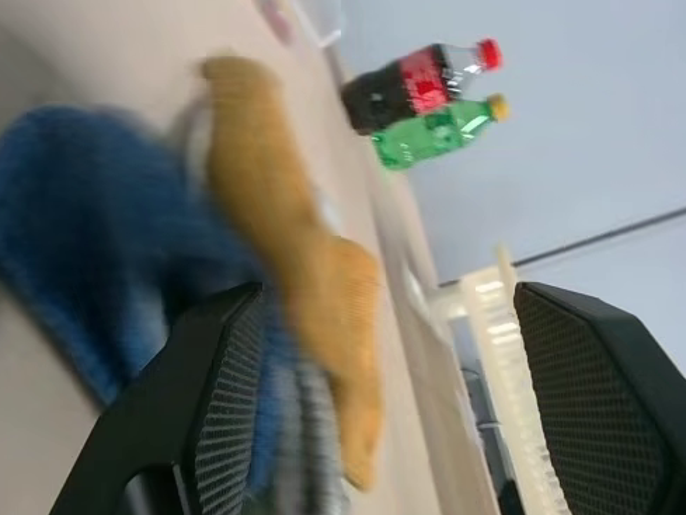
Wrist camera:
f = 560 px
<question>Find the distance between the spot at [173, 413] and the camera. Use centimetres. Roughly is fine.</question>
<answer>I'd estimate 6 centimetres.</answer>
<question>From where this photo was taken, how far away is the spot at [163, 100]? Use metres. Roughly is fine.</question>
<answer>About 0.21 metres.</answer>
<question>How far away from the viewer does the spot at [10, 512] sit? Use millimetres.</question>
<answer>The depth is 97 millimetres.</answer>
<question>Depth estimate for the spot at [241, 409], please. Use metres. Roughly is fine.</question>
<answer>It's 0.08 metres away.</answer>
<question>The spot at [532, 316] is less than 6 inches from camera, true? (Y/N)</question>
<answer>Y</answer>
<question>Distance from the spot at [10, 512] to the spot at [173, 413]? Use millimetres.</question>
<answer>Roughly 58 millimetres.</answer>
